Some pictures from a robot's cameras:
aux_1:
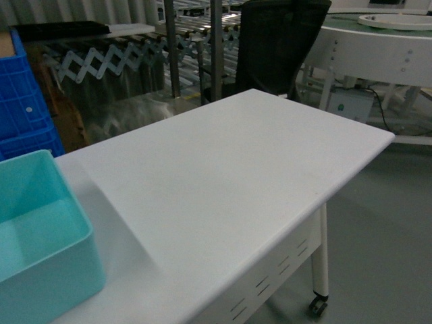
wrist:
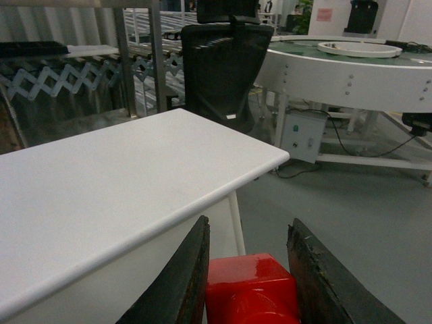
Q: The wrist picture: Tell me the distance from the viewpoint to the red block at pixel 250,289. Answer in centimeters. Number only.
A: 8.3
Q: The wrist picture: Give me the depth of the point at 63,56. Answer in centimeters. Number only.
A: 161.7
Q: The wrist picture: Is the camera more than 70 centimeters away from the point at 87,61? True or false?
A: True
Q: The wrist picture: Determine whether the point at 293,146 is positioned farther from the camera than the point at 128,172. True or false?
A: True
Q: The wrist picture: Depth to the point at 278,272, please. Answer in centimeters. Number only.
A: 8.9
